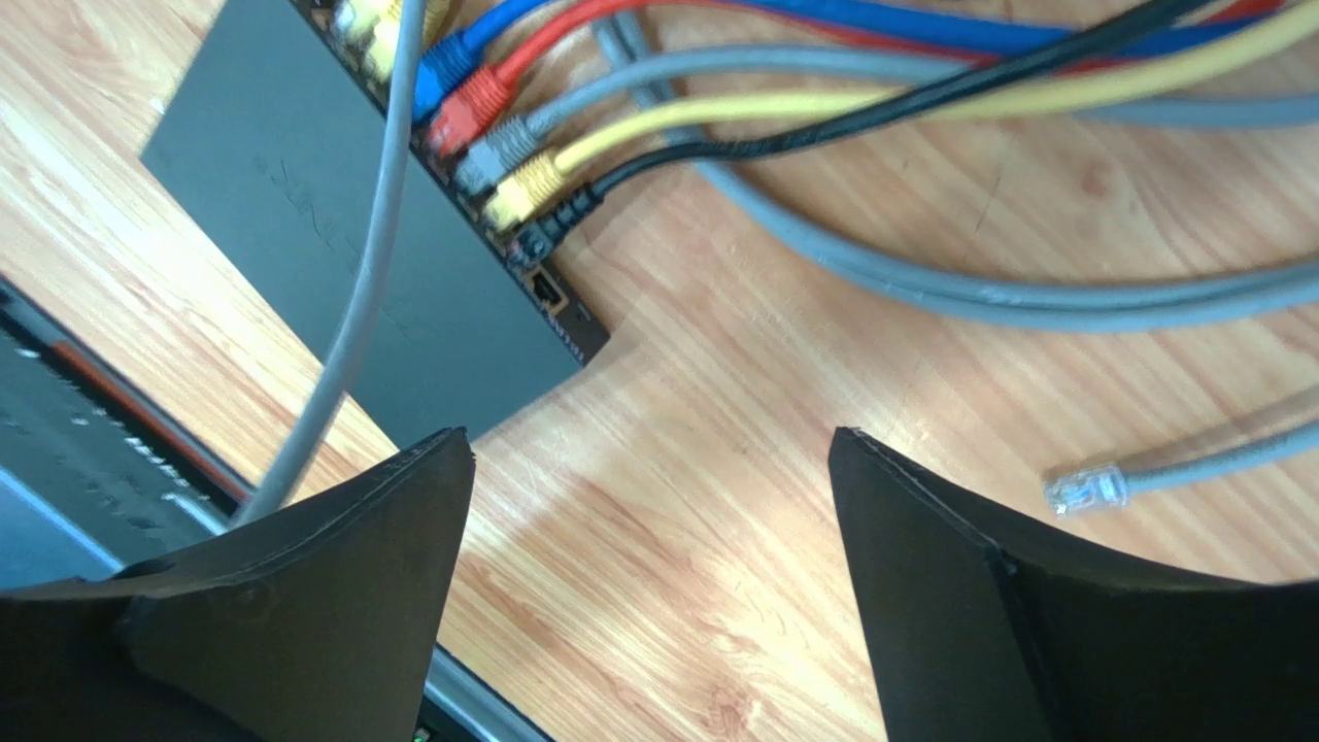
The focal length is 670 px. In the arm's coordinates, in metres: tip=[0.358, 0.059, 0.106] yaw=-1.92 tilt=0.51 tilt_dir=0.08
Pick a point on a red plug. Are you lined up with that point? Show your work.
Red plug: pixel (478, 101)
Going straight down, the gripper lands at: (711, 313)
Gap right in the image ≈ -0.069 m
Gap up in the image ≈ 0.069 m
Image right, in the arm's axes = (cos(yaw), sin(yaw)) = (cos(-1.92), sin(-1.92)) = (-0.342, -0.940)
Image up, in the arm's axes = (-sin(yaw), cos(yaw)) = (0.940, -0.342)
Move = gap right × image right + gap up × image up = -0.069 × (-0.342, -0.940) + 0.069 × (0.940, -0.342) = (0.088, 0.041) m
Target = tip + move = (0.358, 0.059) + (0.088, 0.041) = (0.446, 0.100) m
Length of the move = √(0.088² + 0.041²) = 0.097 m
Lined up (within 0.02 m)? 0.097 ≥ 0.02, so no
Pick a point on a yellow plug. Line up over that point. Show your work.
Yellow plug: pixel (523, 192)
Going straight down, the gripper lands at: (711, 313)
Gap right in the image ≈ -0.057 m
Gap up in the image ≈ 0.042 m
Image right, in the arm's axes = (cos(yaw), sin(yaw)) = (cos(-1.92), sin(-1.92)) = (-0.342, -0.940)
Image up, in the arm's axes = (-sin(yaw), cos(yaw)) = (0.940, -0.342)
Move = gap right × image right + gap up × image up = -0.057 × (-0.342, -0.940) + 0.042 × (0.940, -0.342) = (0.059, 0.039) m
Target = tip + move = (0.358, 0.059) + (0.059, 0.039) = (0.417, 0.098) m
Length of the move = √(0.059² + 0.039²) = 0.071 m
Lined up to begin with (within 0.02 m)? 0.071 ≥ 0.02, so no
